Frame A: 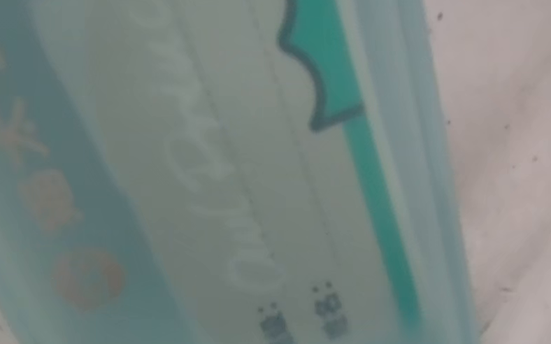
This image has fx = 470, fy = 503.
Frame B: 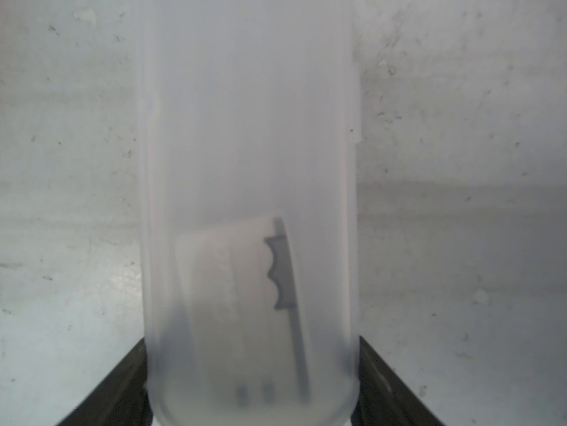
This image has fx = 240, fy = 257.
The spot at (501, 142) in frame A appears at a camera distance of 8.4cm.
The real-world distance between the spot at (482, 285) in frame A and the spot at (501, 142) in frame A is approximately 2.7cm.
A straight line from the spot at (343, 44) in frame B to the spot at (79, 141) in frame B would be 11.6cm long.
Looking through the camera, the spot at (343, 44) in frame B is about 10.5cm away.
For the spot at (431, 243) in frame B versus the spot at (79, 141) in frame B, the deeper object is the spot at (431, 243) in frame B.
